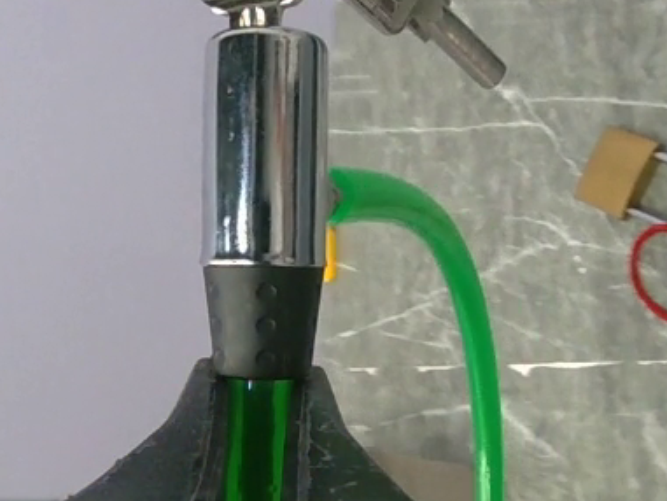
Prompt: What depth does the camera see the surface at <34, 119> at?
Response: around 0.695 m

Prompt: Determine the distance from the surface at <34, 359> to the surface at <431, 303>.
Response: around 0.365 m

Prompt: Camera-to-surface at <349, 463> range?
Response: around 0.092 m

